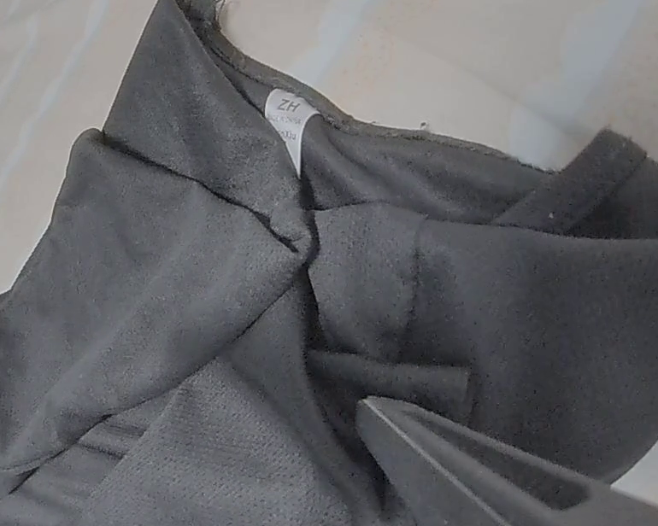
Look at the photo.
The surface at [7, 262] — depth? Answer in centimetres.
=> 21.8 centimetres
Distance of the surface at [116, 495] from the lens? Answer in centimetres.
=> 13.8 centimetres
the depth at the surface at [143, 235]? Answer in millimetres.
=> 157 millimetres
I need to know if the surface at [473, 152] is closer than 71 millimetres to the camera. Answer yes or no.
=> no
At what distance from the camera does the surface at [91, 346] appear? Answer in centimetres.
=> 16.0 centimetres
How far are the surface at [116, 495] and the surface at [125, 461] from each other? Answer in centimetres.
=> 1.3 centimetres
